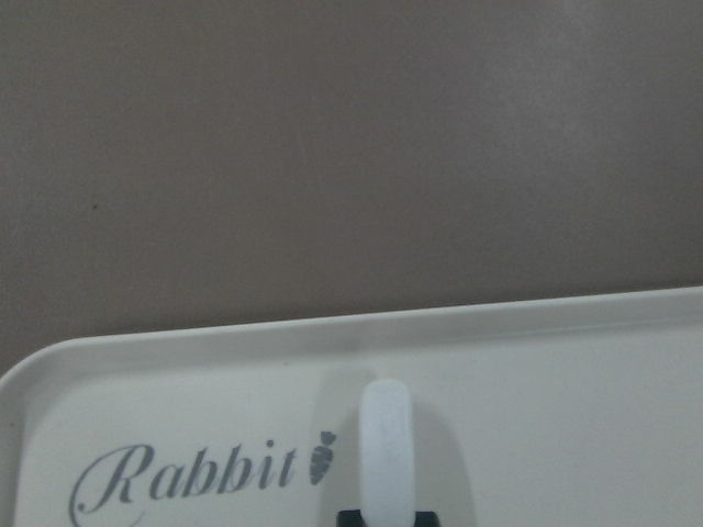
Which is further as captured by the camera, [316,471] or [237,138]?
[237,138]

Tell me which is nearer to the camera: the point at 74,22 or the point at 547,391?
the point at 547,391

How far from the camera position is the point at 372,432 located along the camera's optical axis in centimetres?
15.7

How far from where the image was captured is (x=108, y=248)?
0.653ft

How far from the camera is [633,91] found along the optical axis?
0.788 feet

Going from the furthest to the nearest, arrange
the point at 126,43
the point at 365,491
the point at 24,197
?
the point at 126,43, the point at 24,197, the point at 365,491

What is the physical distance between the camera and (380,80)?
0.234m

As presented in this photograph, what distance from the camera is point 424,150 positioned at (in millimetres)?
222

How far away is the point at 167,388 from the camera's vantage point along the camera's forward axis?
18.0 cm

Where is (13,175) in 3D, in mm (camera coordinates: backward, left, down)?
(-208, 138, -37)

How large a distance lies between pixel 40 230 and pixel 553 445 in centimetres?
21.0

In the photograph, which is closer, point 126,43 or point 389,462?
point 389,462

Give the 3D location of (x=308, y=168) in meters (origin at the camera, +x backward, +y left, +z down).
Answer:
(-0.216, 0.019, -0.042)

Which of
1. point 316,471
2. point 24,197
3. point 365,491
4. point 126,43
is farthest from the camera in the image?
point 126,43

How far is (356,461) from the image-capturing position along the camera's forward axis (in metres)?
0.175

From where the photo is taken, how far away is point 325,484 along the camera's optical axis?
0.172 meters

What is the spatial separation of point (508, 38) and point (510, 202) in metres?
0.090

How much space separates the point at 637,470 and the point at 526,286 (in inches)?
2.96

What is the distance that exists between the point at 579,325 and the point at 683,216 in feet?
0.241

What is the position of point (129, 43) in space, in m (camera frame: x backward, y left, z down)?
(-0.235, 0.103, -0.103)

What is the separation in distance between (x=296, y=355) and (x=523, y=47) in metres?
0.182

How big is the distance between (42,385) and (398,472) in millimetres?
124

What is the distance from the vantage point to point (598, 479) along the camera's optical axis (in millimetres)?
177
